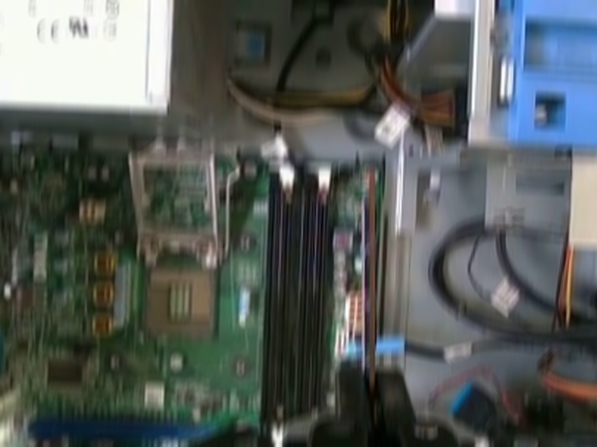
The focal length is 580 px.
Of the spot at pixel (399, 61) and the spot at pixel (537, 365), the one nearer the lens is the spot at pixel (399, 61).
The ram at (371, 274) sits 34.2 cm from the camera.
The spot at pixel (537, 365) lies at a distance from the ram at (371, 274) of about 11.3 cm.
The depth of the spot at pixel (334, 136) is 35.4 cm.
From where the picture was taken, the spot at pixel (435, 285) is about 35.4 cm away.
